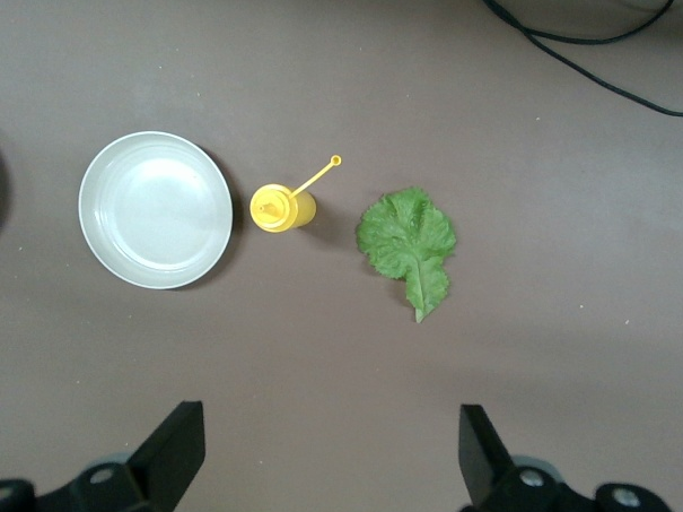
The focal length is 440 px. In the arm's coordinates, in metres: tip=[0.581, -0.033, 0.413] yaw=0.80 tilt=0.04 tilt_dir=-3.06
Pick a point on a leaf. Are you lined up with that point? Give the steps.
Leaf: pixel (404, 235)
Spot straight below the gripper: (363, 272)
Error right in the image ≈ 0.053 m
Error up in the image ≈ 0.049 m
Image right, in the arm's axes = (cos(yaw), sin(yaw)) = (cos(0.80), sin(0.80)) = (0.697, 0.717)
Image up, in the arm's axes = (-sin(yaw), cos(yaw)) = (-0.717, 0.697)
Move = error right × image right + error up × image up = 0.053 × (0.697, 0.717) + 0.049 × (-0.717, 0.697) = (0.002, 0.072) m
New position = tip + move = (0.581, -0.033) + (0.002, 0.072) = (0.583, 0.039) m
Length of the move = √(0.002² + 0.072²) = 0.072 m
Lined up (within 0.02 m)? 0.072 ≥ 0.02, so no
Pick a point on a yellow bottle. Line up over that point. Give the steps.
Yellow bottle: pixel (279, 208)
Spot straight below the gripper: (363, 272)
Error right in the image ≈ -0.076 m
Error up in the image ≈ 0.082 m
Image right, in the arm's axes = (cos(yaw), sin(yaw)) = (cos(0.80), sin(0.80)) = (0.697, 0.717)
Image up, in the arm's axes = (-sin(yaw), cos(yaw)) = (-0.717, 0.697)
Move = error right × image right + error up × image up = -0.076 × (0.697, 0.717) + 0.082 × (-0.717, 0.697) = (-0.112, 0.003) m
New position = tip + move = (0.581, -0.033) + (-0.112, 0.003) = (0.469, -0.030) m
Length of the move = √((-0.112)² + 0.003²) = 0.112 m
Lined up already (within 0.02 m)? 0.112 ≥ 0.02, so no
